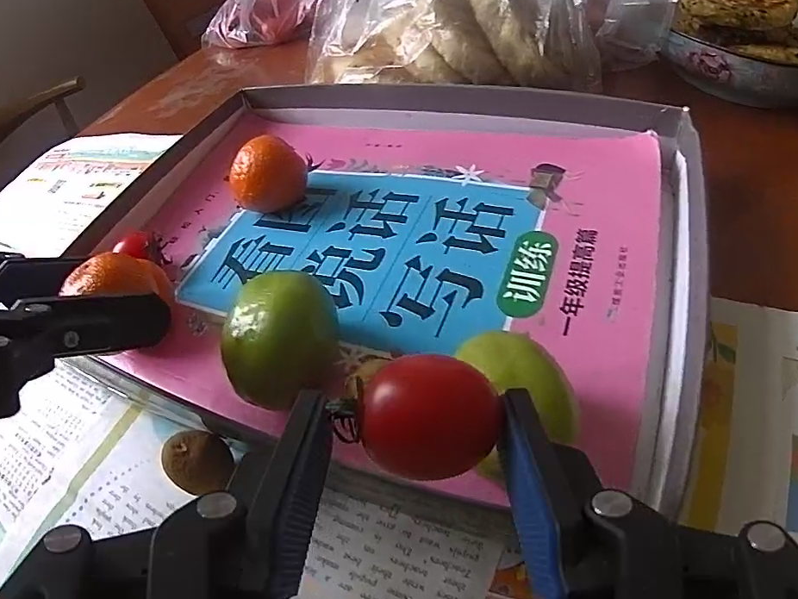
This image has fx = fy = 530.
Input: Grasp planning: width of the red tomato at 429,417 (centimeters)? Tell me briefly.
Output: I'd put it at 3.1 cm.
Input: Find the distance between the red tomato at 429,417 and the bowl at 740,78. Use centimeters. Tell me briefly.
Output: Roughly 33.3 cm in a straight line.
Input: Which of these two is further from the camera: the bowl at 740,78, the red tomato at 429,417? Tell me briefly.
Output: The bowl is more distant.
